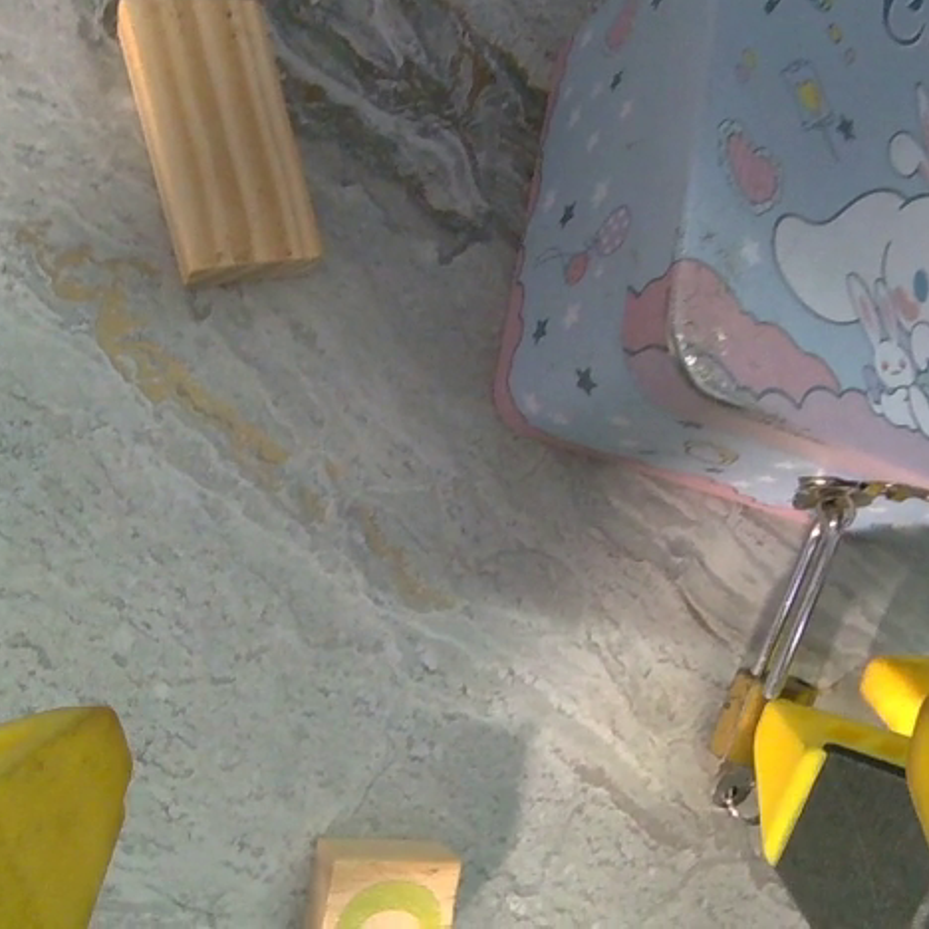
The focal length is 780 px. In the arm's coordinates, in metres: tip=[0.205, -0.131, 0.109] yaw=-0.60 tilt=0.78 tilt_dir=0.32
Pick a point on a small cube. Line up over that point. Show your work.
Small cube: at (384, 890)
Spot straight below the gripper: (294, 664)
Error right in the picture: about 0.017 m
Error up in the picture: about -0.046 m
Picture right, in the arm's axes = (cos(yaw), sin(yaw)) = (cos(-0.60), sin(-0.60)) = (0.825, -0.565)
Picture up, in the arm's axes = (-sin(yaw), cos(yaw)) = (0.565, 0.825)
Move = error right * picture right + error up * picture up = 0.017 * (0.825, -0.565) + (-0.046) * (0.565, 0.825) = (-0.012, -0.048) m
New position = tip + move = (0.205, -0.131) + (-0.012, -0.048) = (0.193, -0.179) m
Length of the move = sqrt((-0.012)^2 + (-0.048)^2) = 0.049 m
Already lined up (within 0.02 m)? 0.049 >= 0.02, so no
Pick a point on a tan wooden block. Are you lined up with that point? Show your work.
Tan wooden block: at (219, 135)
Spot straight below the gripper: (294, 664)
Error right in the picture: about -0.025 m
Error up in the picture: about 0.114 m
Picture right, in the arm's axes = (cos(yaw), sin(yaw)) = (cos(-0.60), sin(-0.60)) = (0.825, -0.565)
Picture up, in the arm's axes = (-sin(yaw), cos(yaw)) = (0.565, 0.825)
Move = error right * picture right + error up * picture up = -0.025 * (0.825, -0.565) + 0.114 * (0.565, 0.825) = (0.044, 0.108) m
New position = tip + move = (0.205, -0.131) + (0.044, 0.108) = (0.249, -0.023) m
Length of the move = sqrt(0.044^2 + 0.108^2) = 0.117 m
Lined up (within 0.02 m)? 0.117 >= 0.02, so no
